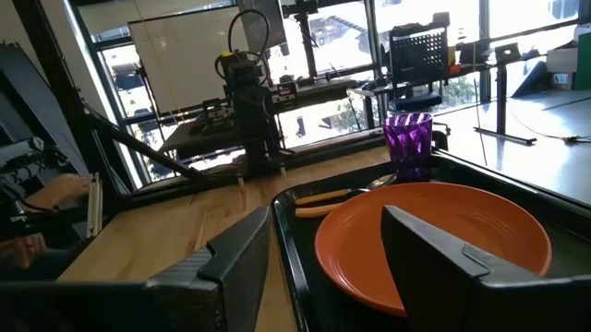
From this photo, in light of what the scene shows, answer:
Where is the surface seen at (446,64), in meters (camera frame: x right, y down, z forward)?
(1.139, -0.814, 2.349)

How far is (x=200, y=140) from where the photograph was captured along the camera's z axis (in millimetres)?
1083

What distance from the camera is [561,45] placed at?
11.939ft

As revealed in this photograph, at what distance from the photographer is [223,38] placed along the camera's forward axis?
285.0 cm

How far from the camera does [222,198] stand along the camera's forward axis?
682 millimetres

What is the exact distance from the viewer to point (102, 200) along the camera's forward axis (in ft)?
2.200

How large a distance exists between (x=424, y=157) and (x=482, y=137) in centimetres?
301.6

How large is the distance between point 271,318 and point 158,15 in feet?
10.465

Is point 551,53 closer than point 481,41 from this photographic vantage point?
No

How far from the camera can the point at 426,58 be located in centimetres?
234.1

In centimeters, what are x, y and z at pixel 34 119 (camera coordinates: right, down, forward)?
(-211.6, -38.2, 236.0)

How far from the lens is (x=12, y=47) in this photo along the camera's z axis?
2.416 m

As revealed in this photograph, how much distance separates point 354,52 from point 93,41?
8.950 ft

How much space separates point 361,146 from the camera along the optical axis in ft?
2.637

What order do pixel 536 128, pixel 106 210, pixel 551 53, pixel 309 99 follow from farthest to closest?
pixel 551 53
pixel 536 128
pixel 309 99
pixel 106 210

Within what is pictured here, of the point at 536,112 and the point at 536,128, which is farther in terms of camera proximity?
the point at 536,112

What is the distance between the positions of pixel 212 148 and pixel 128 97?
2.615m

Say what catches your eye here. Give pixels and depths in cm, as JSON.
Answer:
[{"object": "wooden handles", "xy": [317, 197], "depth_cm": 56.5}, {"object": "cup", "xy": [406, 142], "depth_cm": 56.5}, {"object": "plate", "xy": [489, 221], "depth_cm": 37.0}]
